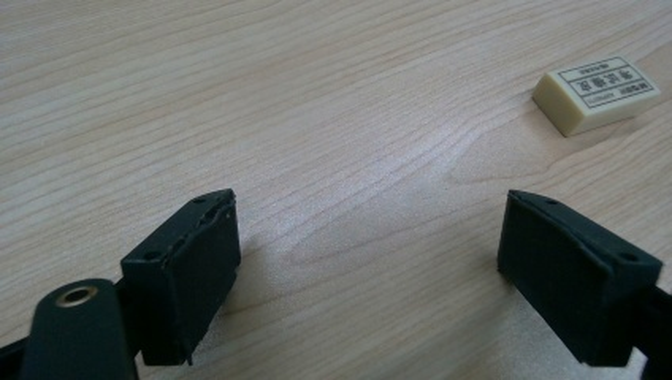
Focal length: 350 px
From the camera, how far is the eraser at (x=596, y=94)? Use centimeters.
11.8 centimeters
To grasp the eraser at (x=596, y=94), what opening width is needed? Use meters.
0.023 meters
